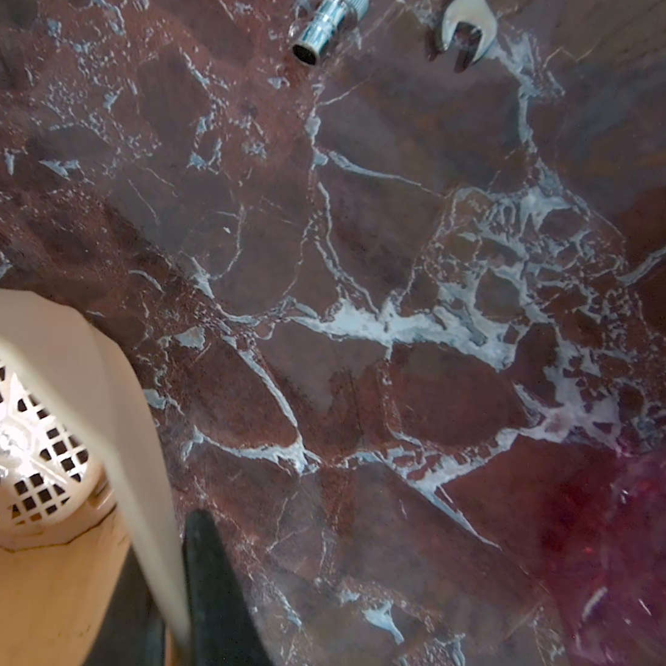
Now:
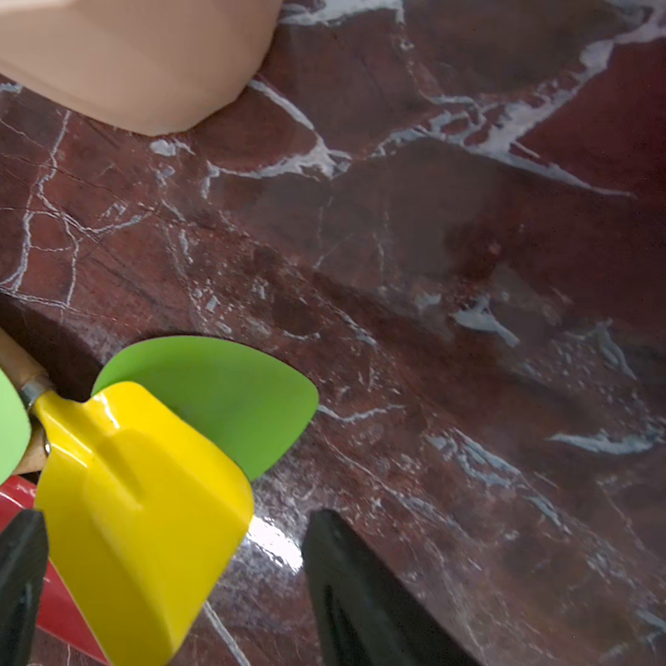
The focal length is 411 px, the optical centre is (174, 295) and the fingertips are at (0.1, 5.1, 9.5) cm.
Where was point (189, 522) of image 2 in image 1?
out of view
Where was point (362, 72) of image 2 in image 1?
[348, 390]
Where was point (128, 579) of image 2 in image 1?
out of view
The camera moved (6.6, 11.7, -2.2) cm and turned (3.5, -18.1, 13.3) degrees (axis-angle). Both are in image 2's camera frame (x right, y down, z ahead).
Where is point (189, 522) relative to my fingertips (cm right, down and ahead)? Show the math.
Match in image 1: out of view, so can't triangulate
Estimated depth ≈ 14.4 cm
Right of the camera ≈ 0.5 cm
Down from the camera ≈ 7.4 cm
Offset = (right, down, depth) - fingertips = (0.5, 7.4, 14.4) - (0.1, 5.1, 9.5) = (0.4, 2.3, 4.9) cm
If I closed now, would that point be between the fingertips? no
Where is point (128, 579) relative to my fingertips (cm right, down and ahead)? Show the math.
Match in image 1: out of view, so can't triangulate
Estimated depth ≈ 14.2 cm
Right of the camera ≈ -1.6 cm
Down from the camera ≈ 9.2 cm
Offset = (right, down, depth) - fingertips = (-1.6, 9.2, 14.2) - (0.1, 5.1, 9.5) = (-1.7, 4.1, 4.7) cm
If I closed now, would that point be between the fingertips? no
